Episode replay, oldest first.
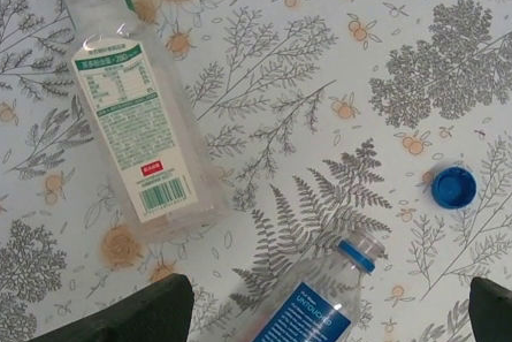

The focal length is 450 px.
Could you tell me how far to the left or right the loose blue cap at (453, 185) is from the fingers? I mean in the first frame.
9.4 centimetres right.

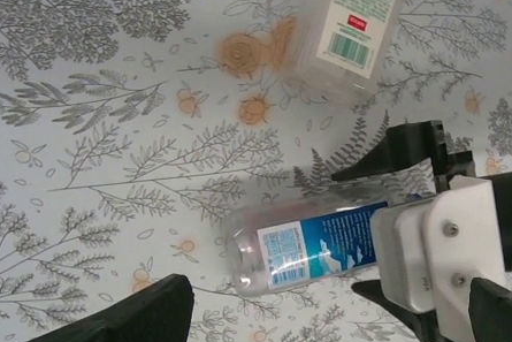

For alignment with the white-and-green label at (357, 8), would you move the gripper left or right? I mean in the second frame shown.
Right.

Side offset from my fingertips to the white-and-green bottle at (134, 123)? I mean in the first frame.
11.8 centimetres left.

